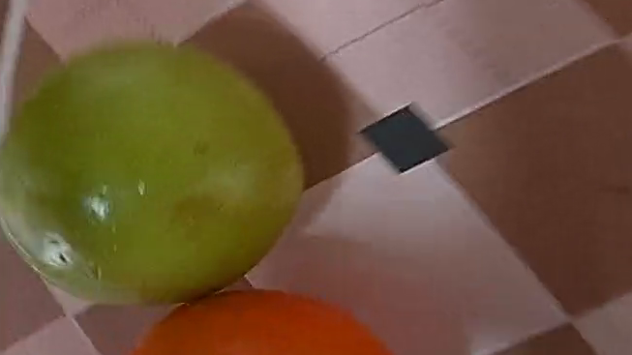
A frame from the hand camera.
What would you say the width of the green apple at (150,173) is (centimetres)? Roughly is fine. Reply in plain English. The true width of the green apple at (150,173) is 5 centimetres.
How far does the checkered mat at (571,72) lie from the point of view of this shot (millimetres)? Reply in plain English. The checkered mat at (571,72) is at a depth of 110 millimetres.
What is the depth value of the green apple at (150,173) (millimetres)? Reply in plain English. The range from the camera to the green apple at (150,173) is 97 millimetres.
